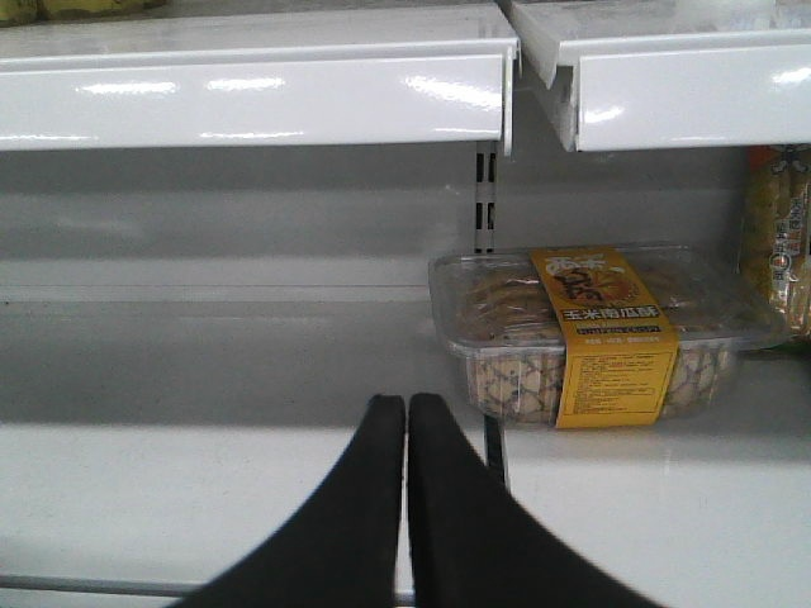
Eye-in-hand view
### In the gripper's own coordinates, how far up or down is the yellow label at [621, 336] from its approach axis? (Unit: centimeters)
Down 10.7 cm

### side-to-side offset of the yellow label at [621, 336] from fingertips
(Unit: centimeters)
Right 14.4 cm

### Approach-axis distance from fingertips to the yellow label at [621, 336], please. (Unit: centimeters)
About 26.2 cm

